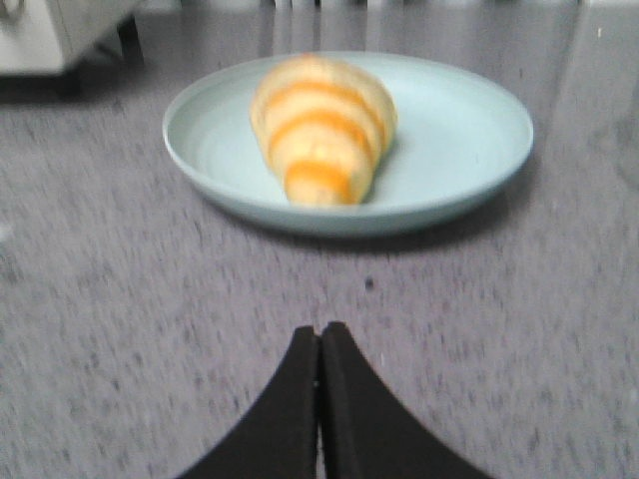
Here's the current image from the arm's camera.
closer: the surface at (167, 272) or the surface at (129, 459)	surface at (129, 459)
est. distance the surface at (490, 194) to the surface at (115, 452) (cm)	17.6
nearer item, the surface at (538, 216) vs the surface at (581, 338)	surface at (581, 338)
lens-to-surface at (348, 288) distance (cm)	20.3
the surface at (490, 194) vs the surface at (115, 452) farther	surface at (490, 194)
